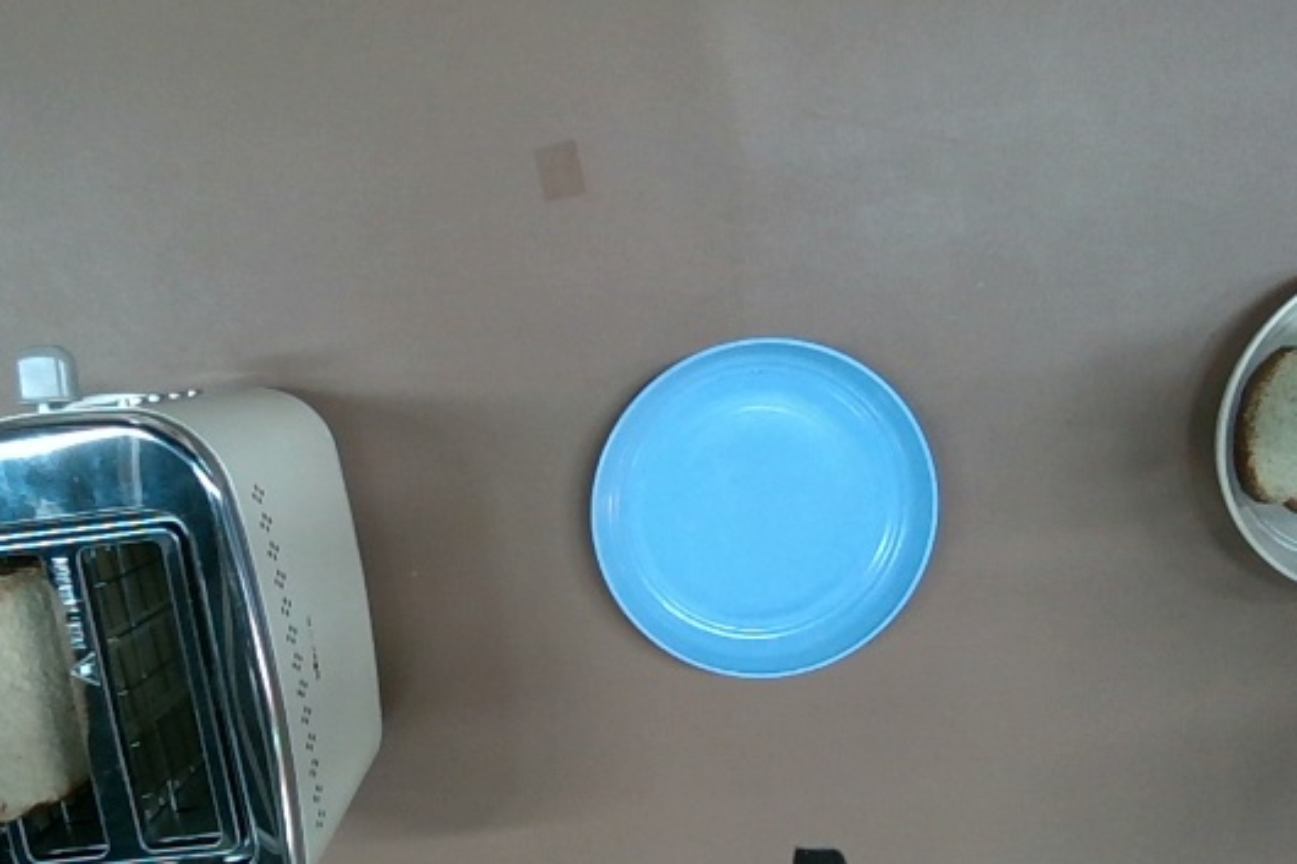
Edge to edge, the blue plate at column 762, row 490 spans 19.8 centimeters.
